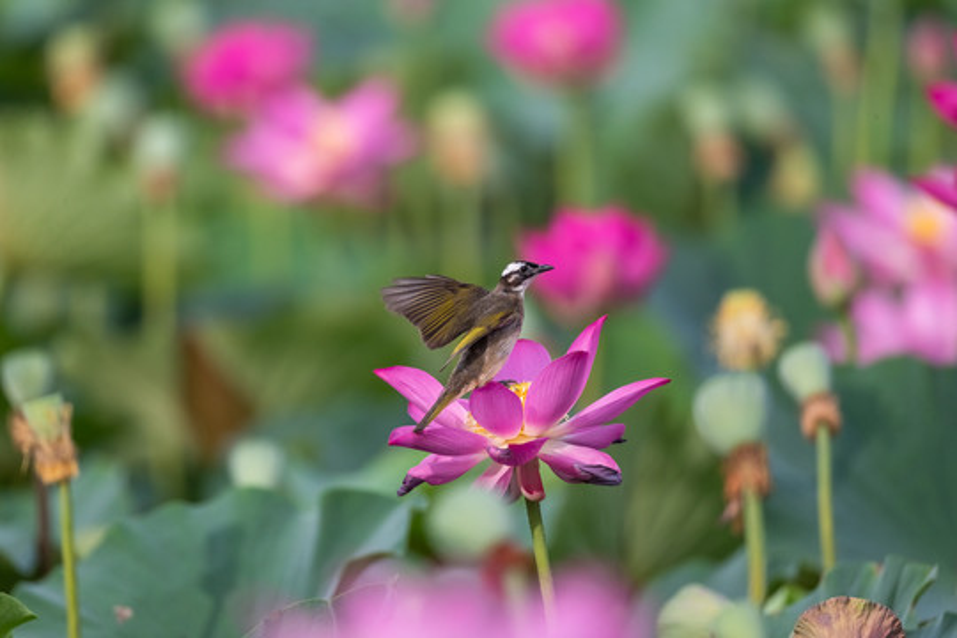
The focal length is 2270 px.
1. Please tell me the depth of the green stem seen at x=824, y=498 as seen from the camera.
2.15 m
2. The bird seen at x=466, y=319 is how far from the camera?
1.77 m
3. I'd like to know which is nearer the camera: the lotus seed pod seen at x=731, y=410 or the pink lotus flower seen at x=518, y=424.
The pink lotus flower
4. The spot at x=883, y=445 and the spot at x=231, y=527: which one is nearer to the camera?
The spot at x=231, y=527
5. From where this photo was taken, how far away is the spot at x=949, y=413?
2.61 m
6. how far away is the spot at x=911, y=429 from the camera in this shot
2.60 m
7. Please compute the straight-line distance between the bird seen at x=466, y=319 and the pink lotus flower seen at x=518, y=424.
0.10 m
